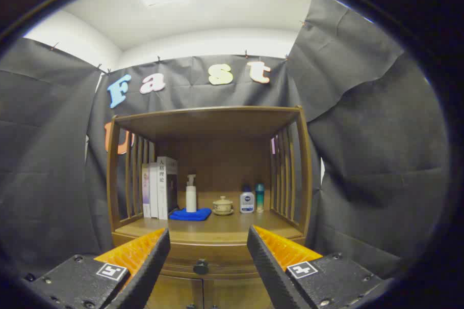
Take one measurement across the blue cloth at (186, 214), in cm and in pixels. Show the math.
Actual size ~ 16.0 cm
Opposite edges: (169, 215), (210, 214)
Size in pixels = sqrt((210 - 169)**2 + (215 - 214)**2) = 41 px
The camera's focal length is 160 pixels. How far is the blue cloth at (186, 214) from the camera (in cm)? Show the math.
Depth = focal length * actual size / size in pixels = 160 * 16.0 / 41 = 62.4 cm
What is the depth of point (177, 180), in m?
0.750
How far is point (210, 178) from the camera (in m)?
0.738
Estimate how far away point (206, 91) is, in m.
1.215
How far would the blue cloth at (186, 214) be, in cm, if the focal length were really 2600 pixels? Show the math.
Depth = focal length * actual size / size in pixels = 2600 * 16.0 / 41 = 1014.6 cm
